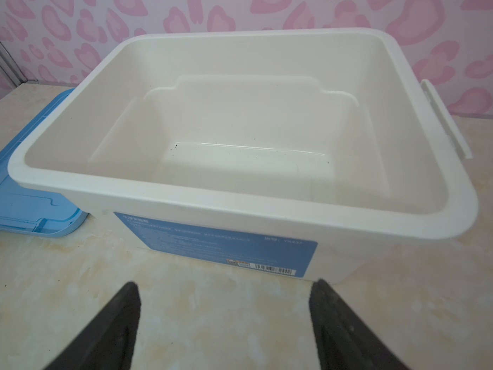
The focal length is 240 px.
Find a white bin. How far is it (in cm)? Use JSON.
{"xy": [268, 151], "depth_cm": 39.1}
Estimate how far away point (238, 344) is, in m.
0.241
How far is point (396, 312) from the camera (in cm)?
24.2
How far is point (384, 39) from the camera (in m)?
0.244
